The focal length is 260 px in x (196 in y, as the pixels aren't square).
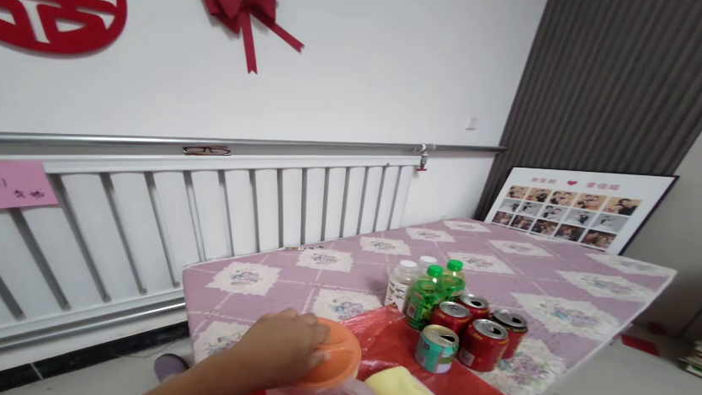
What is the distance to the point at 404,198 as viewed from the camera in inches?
54.80

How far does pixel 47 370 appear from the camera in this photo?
69.5cm

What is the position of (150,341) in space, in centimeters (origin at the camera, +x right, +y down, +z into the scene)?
(-82.1, 77.9, 89.1)

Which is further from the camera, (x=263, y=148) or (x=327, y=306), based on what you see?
(x=263, y=148)

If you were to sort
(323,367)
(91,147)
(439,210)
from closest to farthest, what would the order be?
(323,367) → (91,147) → (439,210)

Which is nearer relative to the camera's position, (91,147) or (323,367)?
(323,367)

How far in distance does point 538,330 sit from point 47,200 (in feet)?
4.138

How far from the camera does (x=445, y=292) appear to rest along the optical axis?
0.592m

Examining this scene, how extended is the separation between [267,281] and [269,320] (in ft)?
1.718

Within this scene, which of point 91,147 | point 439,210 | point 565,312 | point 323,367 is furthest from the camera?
point 439,210

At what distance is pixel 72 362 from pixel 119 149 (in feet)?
3.276

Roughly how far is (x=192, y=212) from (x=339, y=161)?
593 mm

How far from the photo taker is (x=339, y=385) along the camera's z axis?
10.18 inches

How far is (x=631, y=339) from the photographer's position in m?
1.311

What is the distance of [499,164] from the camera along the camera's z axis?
5.937 ft

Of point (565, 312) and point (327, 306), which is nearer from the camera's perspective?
point (327, 306)

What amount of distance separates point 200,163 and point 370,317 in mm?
734

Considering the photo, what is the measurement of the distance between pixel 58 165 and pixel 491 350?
1.070 meters

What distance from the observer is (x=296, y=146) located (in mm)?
984

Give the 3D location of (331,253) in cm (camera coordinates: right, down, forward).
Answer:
(-8.0, 28.8, 99.3)

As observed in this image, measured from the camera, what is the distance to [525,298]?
784 millimetres

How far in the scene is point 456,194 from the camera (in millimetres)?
1730

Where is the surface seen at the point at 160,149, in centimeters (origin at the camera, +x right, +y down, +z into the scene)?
(-54.1, -18.0, 70.4)
